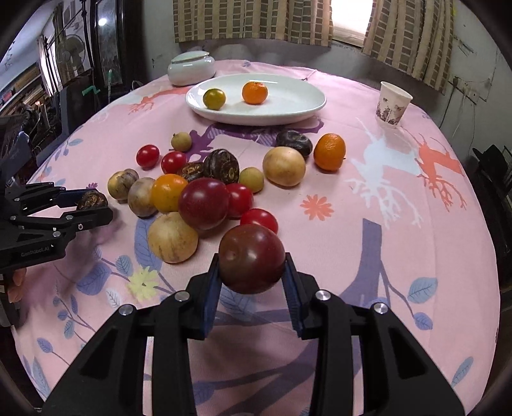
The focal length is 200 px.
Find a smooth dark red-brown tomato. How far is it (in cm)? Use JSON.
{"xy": [252, 258], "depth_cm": 9.5}
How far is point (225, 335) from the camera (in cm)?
11.8
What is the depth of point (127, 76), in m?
0.948
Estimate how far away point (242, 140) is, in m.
0.254
